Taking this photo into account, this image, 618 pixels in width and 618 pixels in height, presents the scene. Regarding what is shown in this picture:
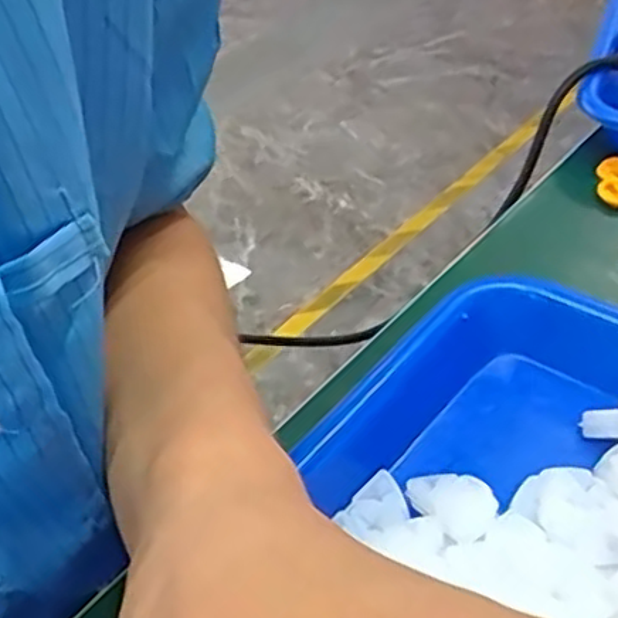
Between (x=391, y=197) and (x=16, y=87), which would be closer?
(x=16, y=87)

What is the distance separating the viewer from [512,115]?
1849 millimetres

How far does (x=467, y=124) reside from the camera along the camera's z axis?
1.869 m

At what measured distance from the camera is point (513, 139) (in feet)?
5.899

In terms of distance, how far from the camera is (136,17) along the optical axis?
0.756ft

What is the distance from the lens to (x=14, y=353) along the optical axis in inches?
6.29

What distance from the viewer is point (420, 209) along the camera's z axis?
1.622 metres

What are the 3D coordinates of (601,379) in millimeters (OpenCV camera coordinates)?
(107, 26, 310)

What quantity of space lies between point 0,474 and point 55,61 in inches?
3.71

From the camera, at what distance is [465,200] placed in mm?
1633

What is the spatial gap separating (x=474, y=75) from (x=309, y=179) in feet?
1.718

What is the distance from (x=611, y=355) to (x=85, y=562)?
0.194 metres

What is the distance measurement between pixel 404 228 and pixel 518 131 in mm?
427

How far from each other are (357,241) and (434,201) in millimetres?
187

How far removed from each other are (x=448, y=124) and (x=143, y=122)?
1696 mm

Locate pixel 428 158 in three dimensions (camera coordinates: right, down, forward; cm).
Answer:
(24.3, -30.3, 176.3)

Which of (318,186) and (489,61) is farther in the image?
(489,61)

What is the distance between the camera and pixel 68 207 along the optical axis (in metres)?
0.205

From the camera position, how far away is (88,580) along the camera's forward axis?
0.254 meters

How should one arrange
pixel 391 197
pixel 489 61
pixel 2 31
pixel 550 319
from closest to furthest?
pixel 2 31, pixel 550 319, pixel 391 197, pixel 489 61

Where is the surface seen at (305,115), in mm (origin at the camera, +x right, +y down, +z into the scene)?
(-8, -416, 1886)

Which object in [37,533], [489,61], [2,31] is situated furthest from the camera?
[489,61]
